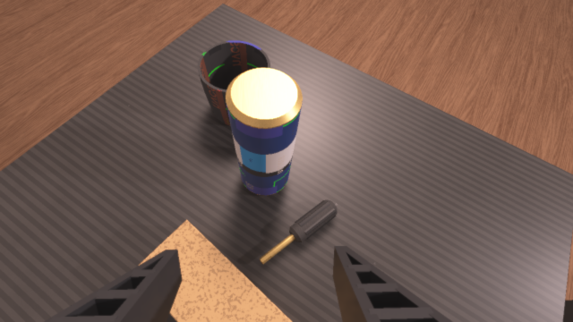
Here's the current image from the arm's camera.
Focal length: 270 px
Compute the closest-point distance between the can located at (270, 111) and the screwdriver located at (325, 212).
3.7 cm
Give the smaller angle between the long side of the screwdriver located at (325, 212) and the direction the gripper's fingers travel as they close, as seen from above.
36 degrees
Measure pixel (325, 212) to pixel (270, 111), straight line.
13.2 cm
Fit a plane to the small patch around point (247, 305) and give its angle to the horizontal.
0 degrees
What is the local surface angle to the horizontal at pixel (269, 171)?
90 degrees
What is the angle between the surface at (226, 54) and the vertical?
1 degree
